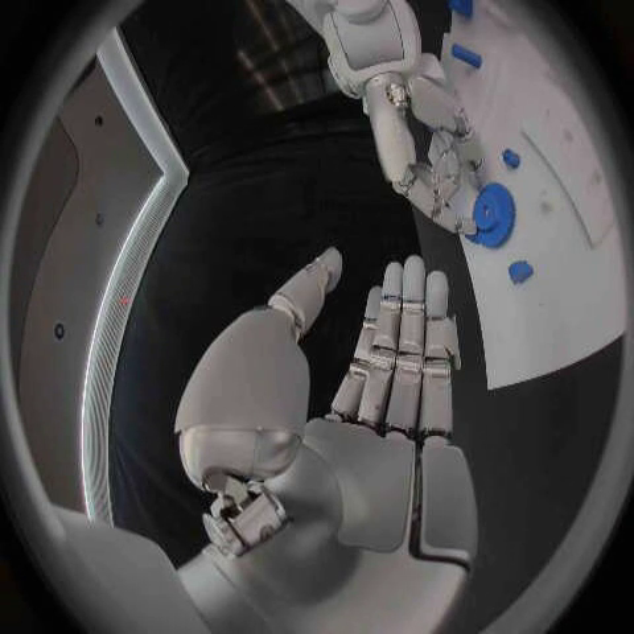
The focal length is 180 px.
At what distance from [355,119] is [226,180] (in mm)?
1000

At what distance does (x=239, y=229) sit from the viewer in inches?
34.32

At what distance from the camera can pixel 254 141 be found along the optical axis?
1.132m

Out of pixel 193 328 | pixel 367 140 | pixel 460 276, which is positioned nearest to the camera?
pixel 460 276

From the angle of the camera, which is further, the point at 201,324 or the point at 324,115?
the point at 324,115

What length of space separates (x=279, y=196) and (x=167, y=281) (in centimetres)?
79.1

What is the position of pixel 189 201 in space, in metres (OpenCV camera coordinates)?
(-1.016, -0.714, 1.061)

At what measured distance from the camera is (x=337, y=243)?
763mm

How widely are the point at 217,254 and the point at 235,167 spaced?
0.707m

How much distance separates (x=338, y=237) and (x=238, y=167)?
38.92 inches

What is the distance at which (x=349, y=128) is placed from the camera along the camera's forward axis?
1011 millimetres

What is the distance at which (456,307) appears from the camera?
10.24 inches

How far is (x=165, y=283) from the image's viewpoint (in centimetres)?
83.6

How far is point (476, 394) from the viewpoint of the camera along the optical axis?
182 mm

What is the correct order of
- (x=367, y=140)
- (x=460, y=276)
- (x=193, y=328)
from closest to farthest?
(x=460, y=276)
(x=193, y=328)
(x=367, y=140)

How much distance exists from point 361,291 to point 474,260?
1.593 ft

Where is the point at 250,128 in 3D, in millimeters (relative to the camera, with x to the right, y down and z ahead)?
(-558, -1192, 1061)

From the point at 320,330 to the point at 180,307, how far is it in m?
0.745

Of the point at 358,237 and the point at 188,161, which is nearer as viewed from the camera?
the point at 358,237

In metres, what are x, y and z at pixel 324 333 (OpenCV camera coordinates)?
(0.013, 0.049, 0.641)

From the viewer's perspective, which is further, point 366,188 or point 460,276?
point 366,188

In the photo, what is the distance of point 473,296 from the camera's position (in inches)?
8.31

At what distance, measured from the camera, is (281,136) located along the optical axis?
110.0 cm
